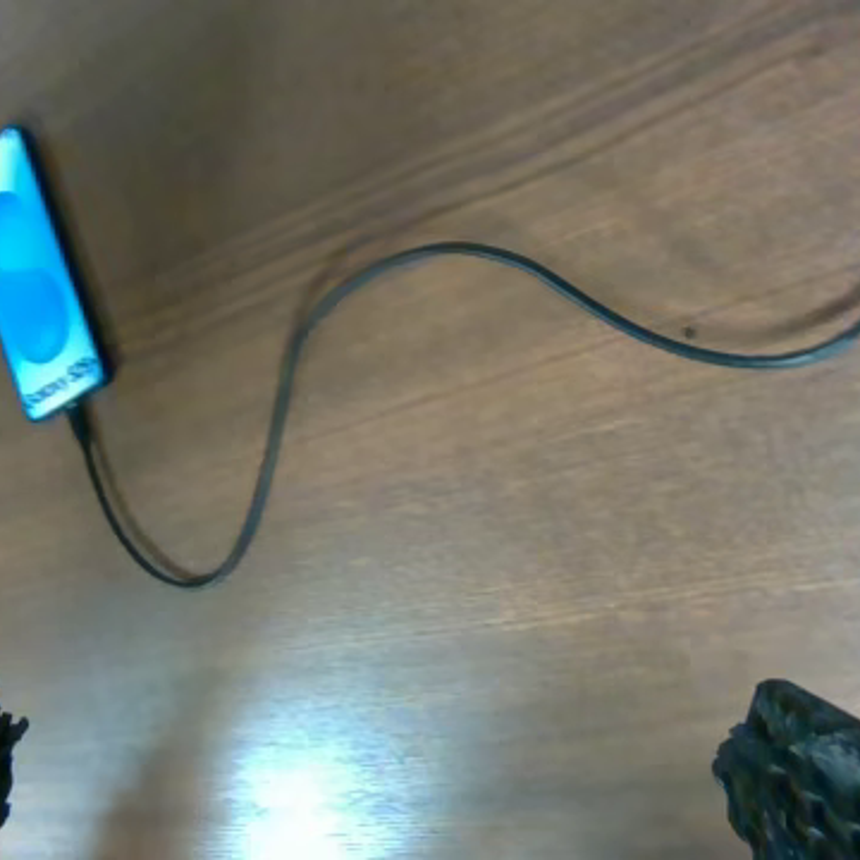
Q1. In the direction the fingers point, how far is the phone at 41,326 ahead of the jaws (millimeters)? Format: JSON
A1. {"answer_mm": 356}

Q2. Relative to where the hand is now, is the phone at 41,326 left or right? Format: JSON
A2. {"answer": "left"}

